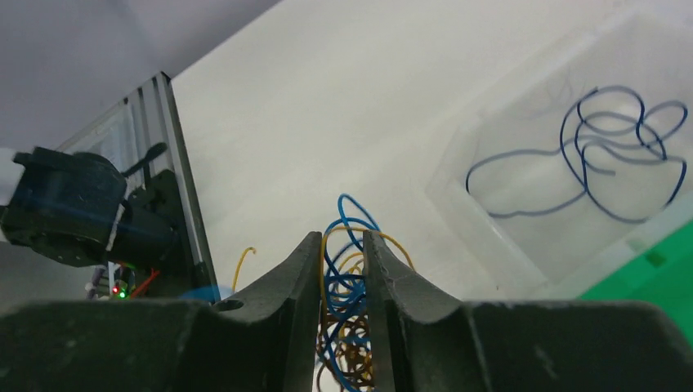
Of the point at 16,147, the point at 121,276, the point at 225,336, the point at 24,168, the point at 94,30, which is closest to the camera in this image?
the point at 225,336

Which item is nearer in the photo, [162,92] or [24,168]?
[24,168]

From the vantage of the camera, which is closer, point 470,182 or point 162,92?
point 470,182

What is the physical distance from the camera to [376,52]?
1.316 ft

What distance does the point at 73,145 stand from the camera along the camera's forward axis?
573 mm

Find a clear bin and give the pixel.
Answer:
(532,131)

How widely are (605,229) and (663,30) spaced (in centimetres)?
12.9

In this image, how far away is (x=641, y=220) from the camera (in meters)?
0.236

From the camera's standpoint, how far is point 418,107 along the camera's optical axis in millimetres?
349

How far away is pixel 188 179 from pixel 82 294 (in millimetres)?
186

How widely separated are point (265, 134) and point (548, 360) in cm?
40.9

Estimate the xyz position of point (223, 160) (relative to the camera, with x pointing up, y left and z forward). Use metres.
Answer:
(0.044, 0.146, 0.424)

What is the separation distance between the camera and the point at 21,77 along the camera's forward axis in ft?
1.626

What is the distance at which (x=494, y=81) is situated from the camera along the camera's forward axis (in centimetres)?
32.8

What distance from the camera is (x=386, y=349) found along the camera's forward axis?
0.226ft

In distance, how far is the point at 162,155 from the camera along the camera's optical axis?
46.0 centimetres

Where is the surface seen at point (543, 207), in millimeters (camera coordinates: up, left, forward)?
(-7, -150, 265)

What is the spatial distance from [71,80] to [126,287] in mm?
349
